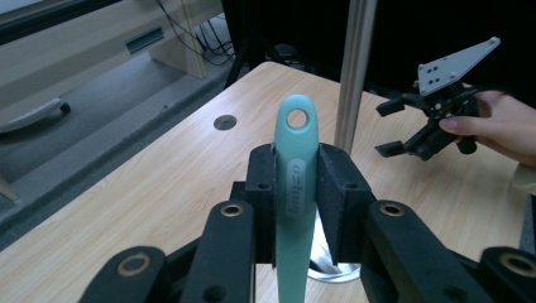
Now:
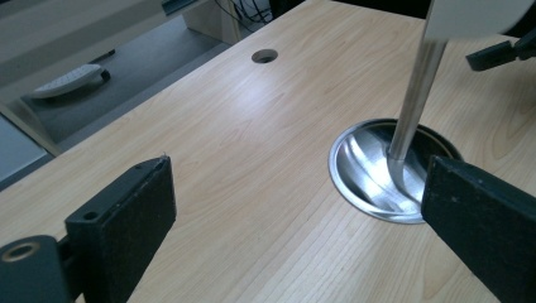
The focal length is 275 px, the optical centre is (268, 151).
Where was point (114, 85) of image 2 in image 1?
[75, 118]
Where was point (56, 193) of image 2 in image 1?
[32, 269]
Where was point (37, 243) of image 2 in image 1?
on the gripper
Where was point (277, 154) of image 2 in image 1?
hidden
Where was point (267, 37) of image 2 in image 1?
[227, 101]
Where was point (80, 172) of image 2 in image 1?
[56, 245]
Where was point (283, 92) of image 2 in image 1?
[241, 161]
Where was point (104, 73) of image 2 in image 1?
[63, 107]
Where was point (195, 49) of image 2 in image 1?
[160, 81]
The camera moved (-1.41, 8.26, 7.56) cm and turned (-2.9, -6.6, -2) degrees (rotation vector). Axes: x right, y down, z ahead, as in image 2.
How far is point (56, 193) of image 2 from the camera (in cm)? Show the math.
Match in image 1: (32, 269)
Lens distortion: small
Corrected for the turn = (32, 269) rotated by (2.9, 6.6, 2) degrees = (83, 237)
Parallax in y = 237 - 193 = 44 px
Pixels from centre = 237 - 151 = 86 px
Depth = (focal length * move down - pixels from centre * move ahead) / parallax = (275 * 8.26 - 86 * 7.56) / 44 = (2271.5 - 650.16) / 44 = 1621.34 / 44 = 36.8 cm
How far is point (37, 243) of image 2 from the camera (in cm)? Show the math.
Match in image 1: it moves with the camera, so can't triangulate
Estimated depth ≈ 5.7 cm
